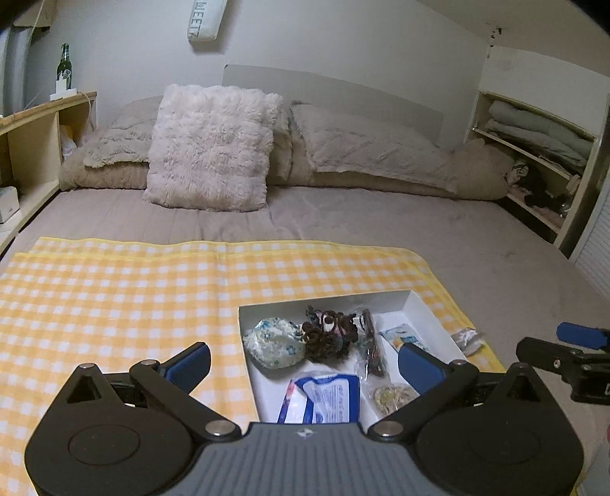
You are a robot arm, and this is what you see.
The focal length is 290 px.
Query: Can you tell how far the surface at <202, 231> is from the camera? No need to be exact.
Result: 63 centimetres
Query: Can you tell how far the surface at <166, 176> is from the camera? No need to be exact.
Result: 67 centimetres
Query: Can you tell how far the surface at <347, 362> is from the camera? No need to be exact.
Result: 41 centimetres
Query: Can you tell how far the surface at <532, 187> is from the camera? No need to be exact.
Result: 113 centimetres
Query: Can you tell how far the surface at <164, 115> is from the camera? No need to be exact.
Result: 63 centimetres
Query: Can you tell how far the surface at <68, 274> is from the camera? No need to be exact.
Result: 42 centimetres
